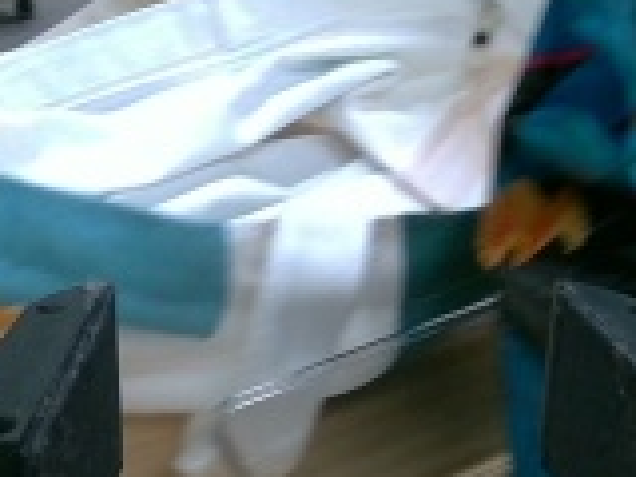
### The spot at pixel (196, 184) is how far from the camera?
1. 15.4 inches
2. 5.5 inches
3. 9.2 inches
1. 15.4 inches

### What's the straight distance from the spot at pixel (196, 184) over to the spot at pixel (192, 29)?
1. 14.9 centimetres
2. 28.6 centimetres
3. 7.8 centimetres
3. 7.8 centimetres

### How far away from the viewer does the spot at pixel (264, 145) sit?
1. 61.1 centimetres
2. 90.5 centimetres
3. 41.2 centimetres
3. 41.2 centimetres

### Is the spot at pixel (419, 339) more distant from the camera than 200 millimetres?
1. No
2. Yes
2. Yes

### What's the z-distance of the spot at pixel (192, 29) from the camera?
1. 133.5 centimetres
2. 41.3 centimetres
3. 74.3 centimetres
2. 41.3 centimetres

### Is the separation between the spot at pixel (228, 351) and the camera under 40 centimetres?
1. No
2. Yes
2. Yes

